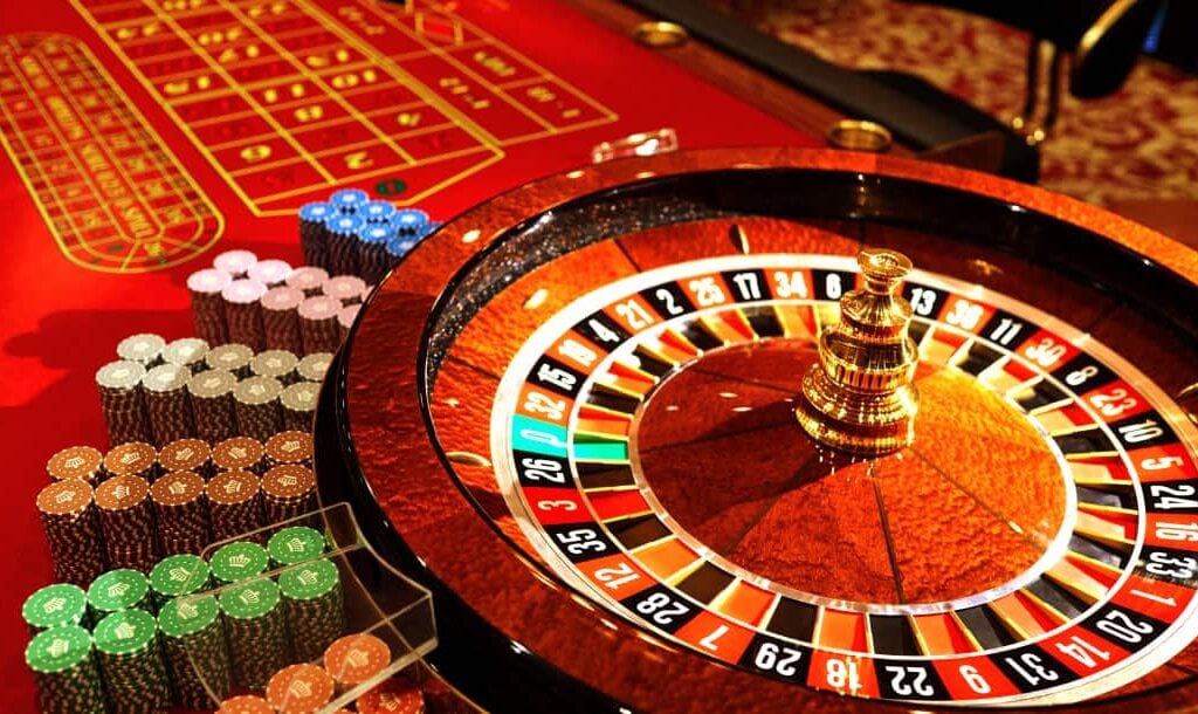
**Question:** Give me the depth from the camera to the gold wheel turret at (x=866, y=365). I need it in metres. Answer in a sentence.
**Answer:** The depth is 1.41 m.

